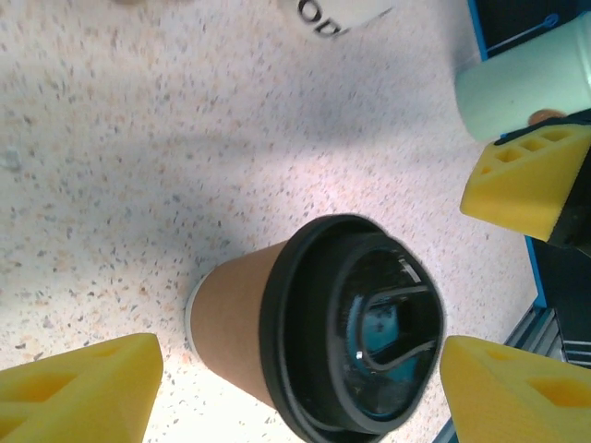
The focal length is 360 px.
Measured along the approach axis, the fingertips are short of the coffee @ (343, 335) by 1.9 cm.
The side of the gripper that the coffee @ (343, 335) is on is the right.
